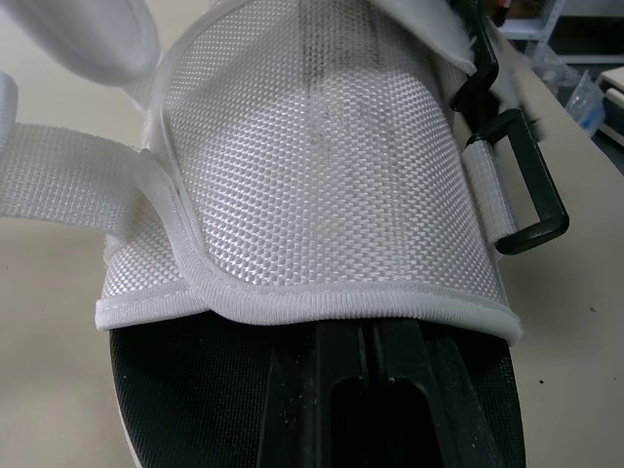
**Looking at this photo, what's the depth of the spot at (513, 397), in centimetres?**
8.4

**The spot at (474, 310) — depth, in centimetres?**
7.3

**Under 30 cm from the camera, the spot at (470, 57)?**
Yes.

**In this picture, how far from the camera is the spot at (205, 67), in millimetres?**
104

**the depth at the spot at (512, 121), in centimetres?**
10.3

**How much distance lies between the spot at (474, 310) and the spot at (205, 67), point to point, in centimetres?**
9.0

